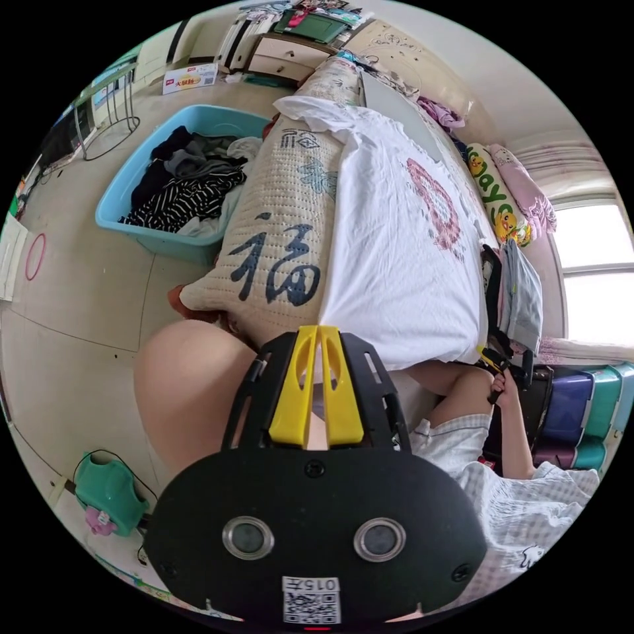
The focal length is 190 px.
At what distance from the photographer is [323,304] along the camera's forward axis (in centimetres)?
21.6

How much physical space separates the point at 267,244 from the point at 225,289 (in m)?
0.077

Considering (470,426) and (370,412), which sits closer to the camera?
(370,412)

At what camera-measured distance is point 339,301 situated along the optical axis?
0.735ft

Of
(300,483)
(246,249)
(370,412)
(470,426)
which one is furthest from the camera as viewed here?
(470,426)

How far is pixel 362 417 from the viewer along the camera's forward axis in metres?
0.067

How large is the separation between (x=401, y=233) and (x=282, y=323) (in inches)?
10.40

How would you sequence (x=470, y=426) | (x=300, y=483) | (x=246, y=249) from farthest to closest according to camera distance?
(x=470, y=426)
(x=246, y=249)
(x=300, y=483)

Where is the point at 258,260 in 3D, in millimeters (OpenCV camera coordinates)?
(-70, -73, 204)

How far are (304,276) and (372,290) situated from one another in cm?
10.0

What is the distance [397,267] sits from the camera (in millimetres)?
278

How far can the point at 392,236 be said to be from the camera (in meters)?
0.281

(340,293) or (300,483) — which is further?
(340,293)

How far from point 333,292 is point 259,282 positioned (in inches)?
3.45

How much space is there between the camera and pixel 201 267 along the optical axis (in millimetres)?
623

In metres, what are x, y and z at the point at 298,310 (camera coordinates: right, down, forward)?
(-0.025, -0.015, 0.221)

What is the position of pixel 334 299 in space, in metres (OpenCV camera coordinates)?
(0.019, -0.028, 0.219)

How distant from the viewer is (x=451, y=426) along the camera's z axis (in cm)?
39.3

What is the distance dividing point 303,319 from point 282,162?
0.255 meters

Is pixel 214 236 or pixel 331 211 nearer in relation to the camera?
pixel 331 211

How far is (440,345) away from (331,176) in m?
0.402

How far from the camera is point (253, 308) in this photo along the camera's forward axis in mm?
218

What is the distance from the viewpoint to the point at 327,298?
21.5 centimetres
